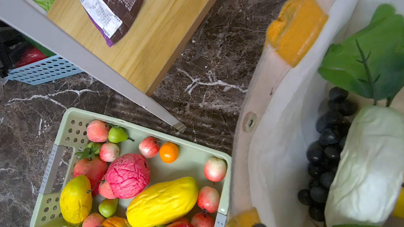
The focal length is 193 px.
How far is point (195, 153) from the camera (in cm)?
32.5
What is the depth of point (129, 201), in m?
0.35
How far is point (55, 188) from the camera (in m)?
0.34
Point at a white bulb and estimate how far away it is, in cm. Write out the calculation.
Position in the image: (369, 164)
Opposite edges: (354, 223), (391, 108)
Size in the image = √((391 - 354)² + (223 - 108)²) = 121 px
True size ≈ 10.3 cm
Depth = focal length · true size / size in the image = 193 · 10.3 / 121 = 16.4 cm
